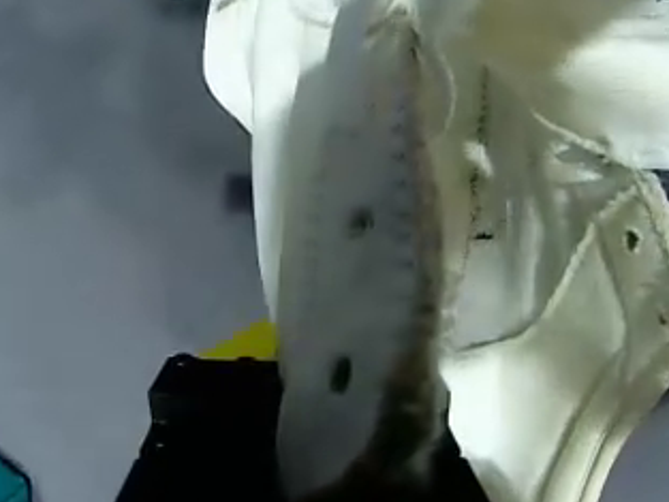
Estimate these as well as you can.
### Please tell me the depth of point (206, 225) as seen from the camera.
Its depth is about 0.216 m.

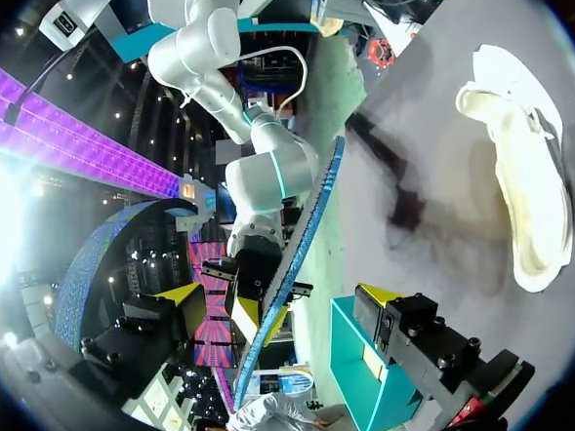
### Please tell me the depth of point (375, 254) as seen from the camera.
Its depth is about 0.596 m.

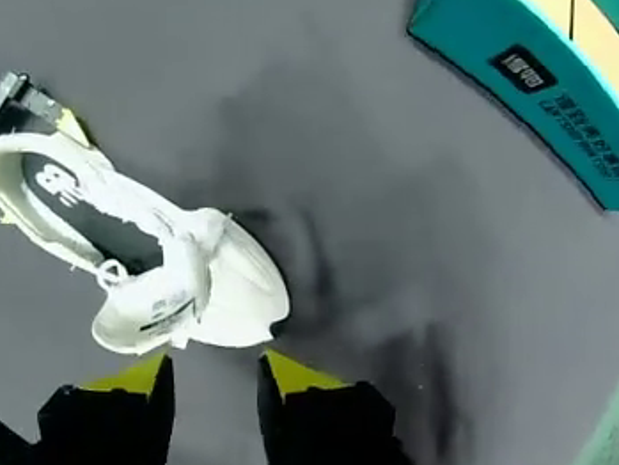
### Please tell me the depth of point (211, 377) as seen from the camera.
Its depth is about 0.343 m.

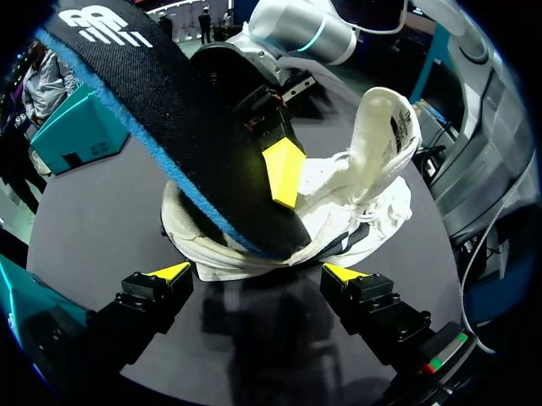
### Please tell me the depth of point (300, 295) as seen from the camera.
Its depth is about 0.169 m.

